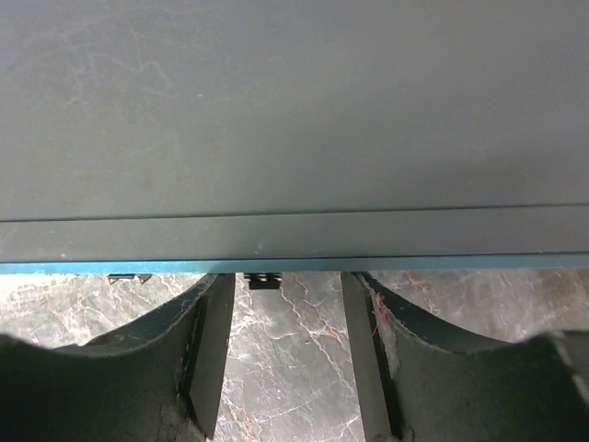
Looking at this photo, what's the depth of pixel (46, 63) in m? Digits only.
0.114
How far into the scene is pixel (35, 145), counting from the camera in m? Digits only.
0.118
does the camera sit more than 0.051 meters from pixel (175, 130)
Yes
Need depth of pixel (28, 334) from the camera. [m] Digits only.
0.198
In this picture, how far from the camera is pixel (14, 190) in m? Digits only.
0.123
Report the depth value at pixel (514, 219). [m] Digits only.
0.111
